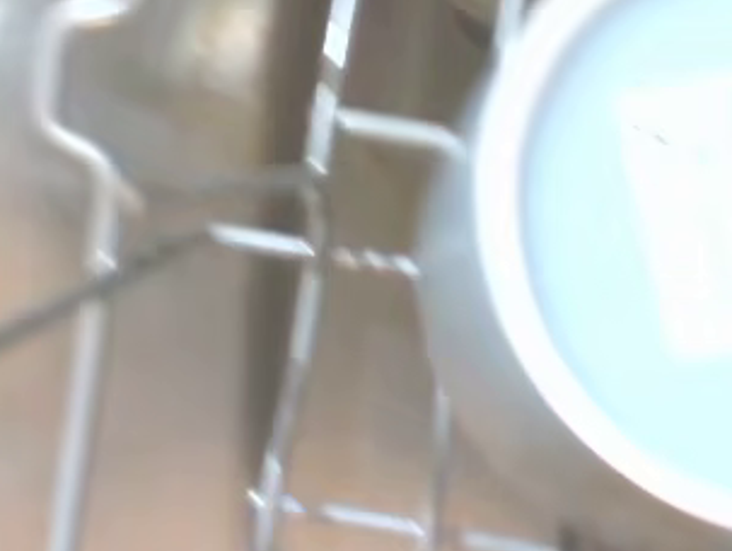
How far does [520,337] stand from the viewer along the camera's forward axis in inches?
6.86

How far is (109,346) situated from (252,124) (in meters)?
0.063

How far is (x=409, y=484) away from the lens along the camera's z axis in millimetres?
385

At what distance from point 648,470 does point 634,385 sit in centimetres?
1.2

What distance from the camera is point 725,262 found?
18.2 cm

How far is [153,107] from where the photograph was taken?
1.108 ft

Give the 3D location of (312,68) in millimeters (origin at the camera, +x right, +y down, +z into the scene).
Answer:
(-13, -50, 349)

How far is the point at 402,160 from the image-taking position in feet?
1.176

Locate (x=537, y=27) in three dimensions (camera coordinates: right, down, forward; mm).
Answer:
(21, -31, 178)

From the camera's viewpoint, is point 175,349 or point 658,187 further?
point 175,349

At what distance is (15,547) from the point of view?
1.140ft

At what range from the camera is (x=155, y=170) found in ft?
1.118

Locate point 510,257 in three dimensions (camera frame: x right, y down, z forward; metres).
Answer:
(0.018, -0.002, 0.175)

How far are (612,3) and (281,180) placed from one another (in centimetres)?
17.1

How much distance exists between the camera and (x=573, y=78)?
0.180 metres

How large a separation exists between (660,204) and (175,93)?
0.590 feet

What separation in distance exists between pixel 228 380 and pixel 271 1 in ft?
0.302

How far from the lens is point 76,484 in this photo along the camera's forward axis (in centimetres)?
34.9

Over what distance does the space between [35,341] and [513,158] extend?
0.192 meters
